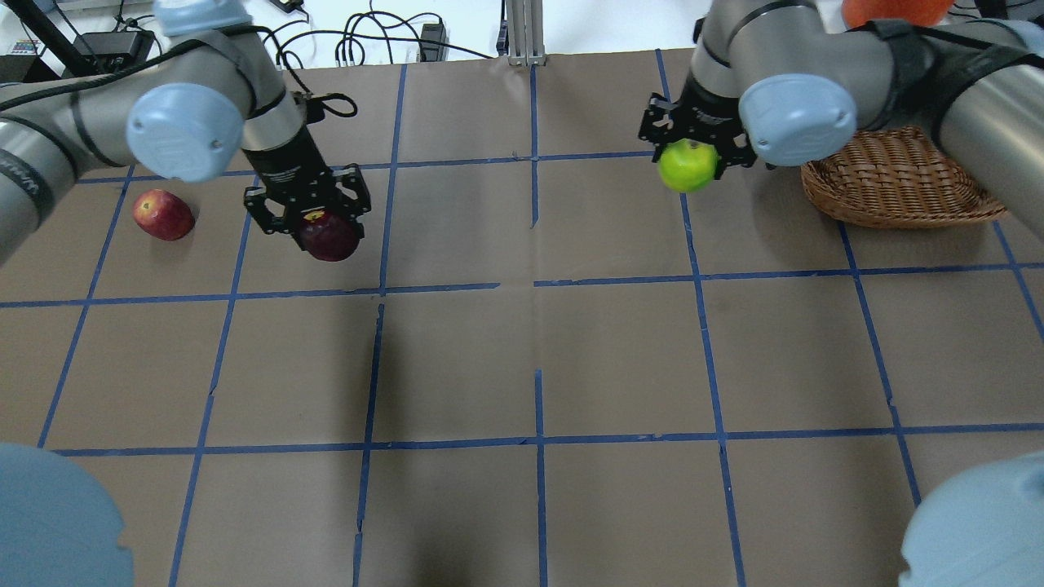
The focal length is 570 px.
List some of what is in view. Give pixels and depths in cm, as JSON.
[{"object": "aluminium frame post", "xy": [525, 18], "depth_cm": 97.4}]
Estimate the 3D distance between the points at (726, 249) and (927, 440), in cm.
37.1
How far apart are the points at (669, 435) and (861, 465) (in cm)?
24.9
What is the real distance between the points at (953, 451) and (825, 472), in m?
0.173
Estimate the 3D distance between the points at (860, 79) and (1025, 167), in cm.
12.9
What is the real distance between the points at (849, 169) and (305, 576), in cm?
99.6
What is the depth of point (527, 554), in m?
0.722
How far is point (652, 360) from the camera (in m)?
0.826
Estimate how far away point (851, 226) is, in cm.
89.4
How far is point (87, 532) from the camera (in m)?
0.258
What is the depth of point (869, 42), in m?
0.424
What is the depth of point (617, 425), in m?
0.790
